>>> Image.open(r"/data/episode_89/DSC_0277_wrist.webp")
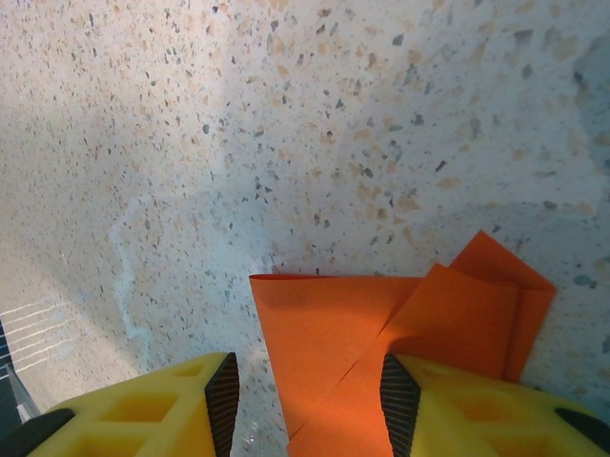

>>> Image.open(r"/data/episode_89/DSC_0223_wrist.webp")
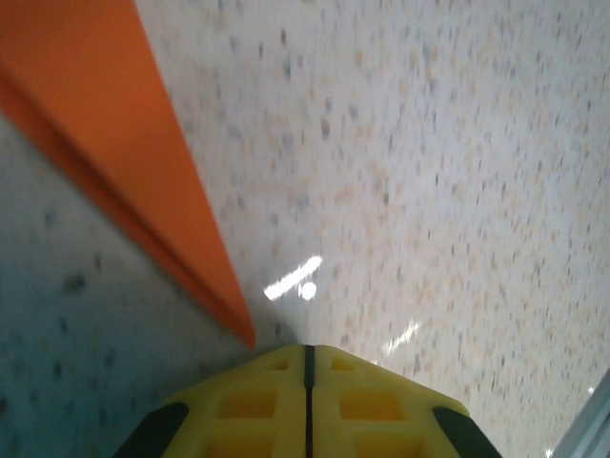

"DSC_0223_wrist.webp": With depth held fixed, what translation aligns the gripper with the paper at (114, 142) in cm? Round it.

3 centimeters left, 6 centimeters up

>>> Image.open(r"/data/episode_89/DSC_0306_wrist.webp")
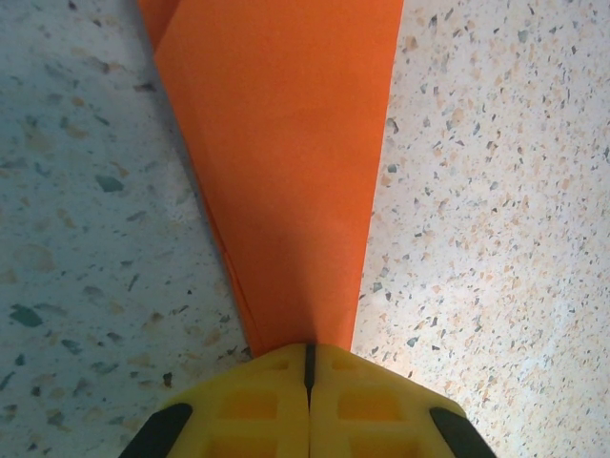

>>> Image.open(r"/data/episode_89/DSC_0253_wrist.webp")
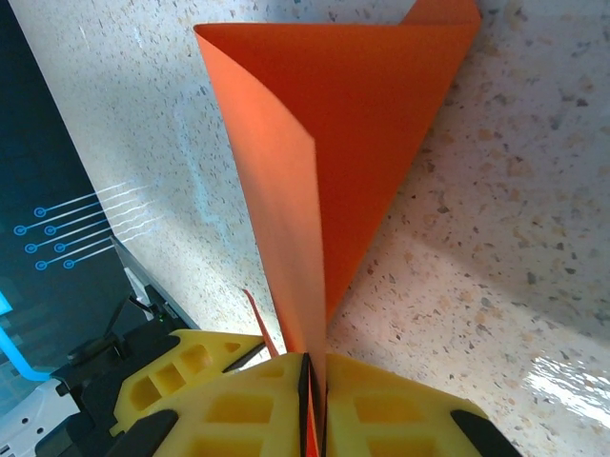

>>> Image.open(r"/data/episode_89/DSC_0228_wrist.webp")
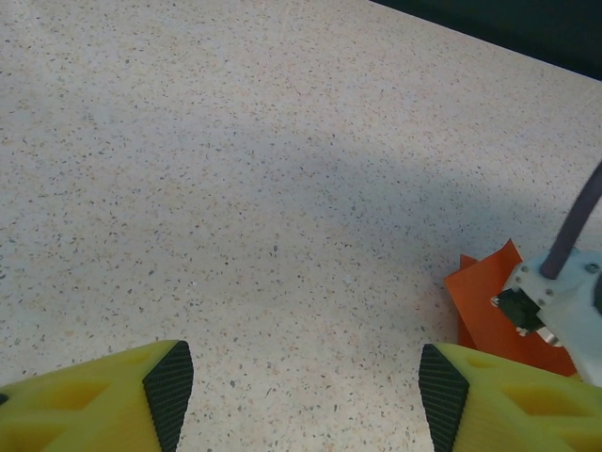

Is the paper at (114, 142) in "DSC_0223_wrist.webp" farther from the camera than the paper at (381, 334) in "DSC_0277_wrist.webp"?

nope

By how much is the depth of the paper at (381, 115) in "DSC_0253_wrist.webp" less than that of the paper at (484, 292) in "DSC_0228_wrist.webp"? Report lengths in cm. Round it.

22 centimeters

